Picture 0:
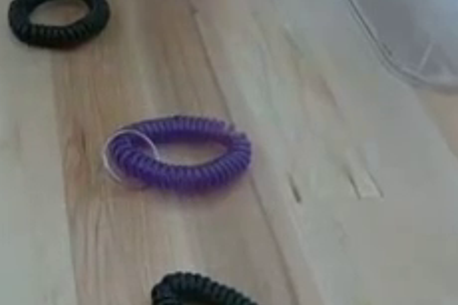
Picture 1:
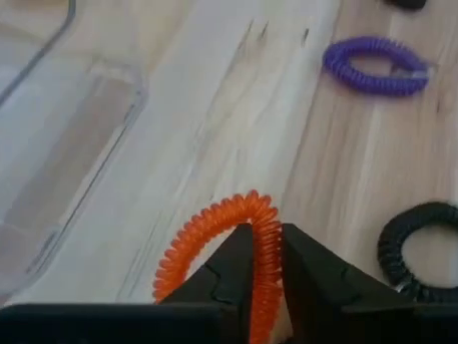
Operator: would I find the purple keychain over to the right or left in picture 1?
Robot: right
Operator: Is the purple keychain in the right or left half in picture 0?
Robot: left
